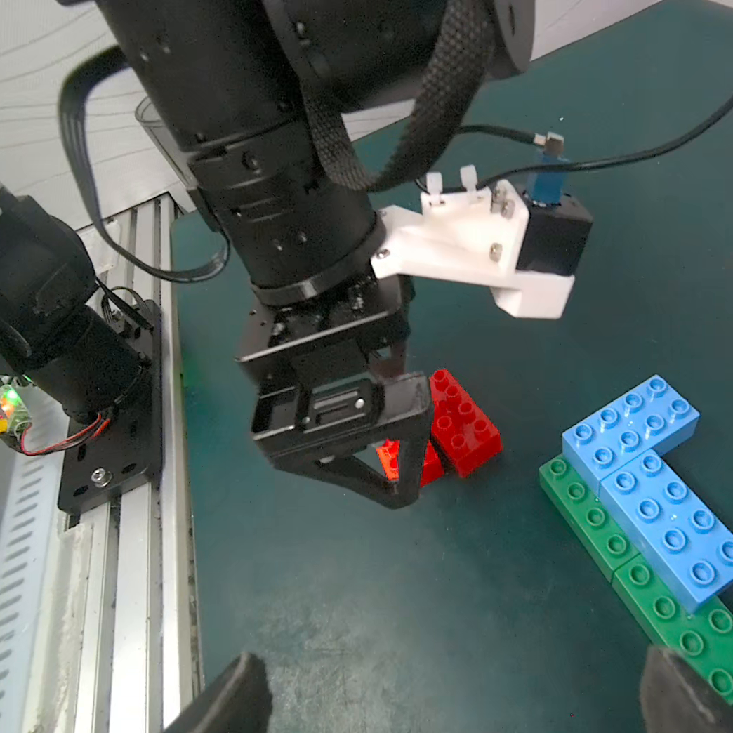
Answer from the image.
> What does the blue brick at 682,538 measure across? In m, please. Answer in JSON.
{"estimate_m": 0.036}
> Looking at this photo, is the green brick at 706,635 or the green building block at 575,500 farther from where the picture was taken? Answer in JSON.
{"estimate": "green building block"}
